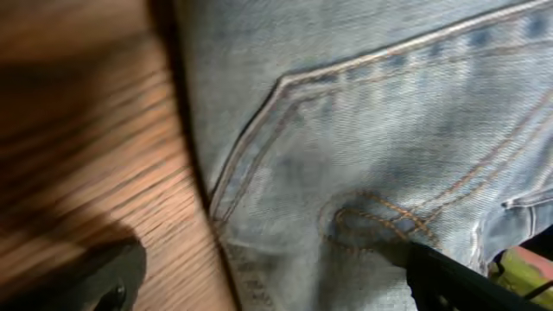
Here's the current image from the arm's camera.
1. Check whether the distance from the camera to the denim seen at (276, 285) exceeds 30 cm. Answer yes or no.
No.
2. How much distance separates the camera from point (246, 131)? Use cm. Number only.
9.3
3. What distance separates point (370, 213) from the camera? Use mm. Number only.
116
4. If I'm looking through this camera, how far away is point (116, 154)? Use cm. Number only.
8.0
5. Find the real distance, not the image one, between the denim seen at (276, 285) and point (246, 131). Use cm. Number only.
7.3
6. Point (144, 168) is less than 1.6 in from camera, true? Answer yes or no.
No.
